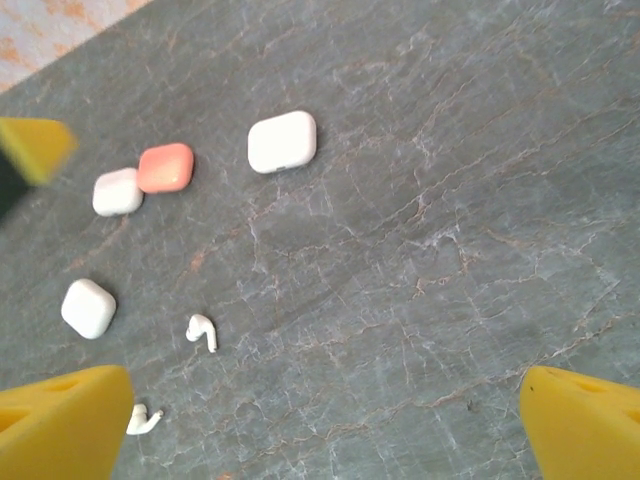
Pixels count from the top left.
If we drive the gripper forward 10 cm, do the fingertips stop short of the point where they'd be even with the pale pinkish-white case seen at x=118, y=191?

yes

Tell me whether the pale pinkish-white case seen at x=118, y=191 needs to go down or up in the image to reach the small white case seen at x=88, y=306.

down

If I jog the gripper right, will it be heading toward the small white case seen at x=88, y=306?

no

